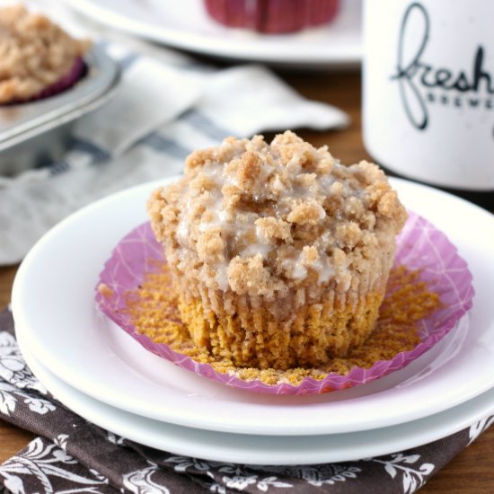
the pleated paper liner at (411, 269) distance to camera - 45.4 cm
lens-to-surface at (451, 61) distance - 50.8 cm
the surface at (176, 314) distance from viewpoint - 43.5 cm
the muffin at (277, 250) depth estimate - 39.6 cm
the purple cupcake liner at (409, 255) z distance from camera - 45.7 cm
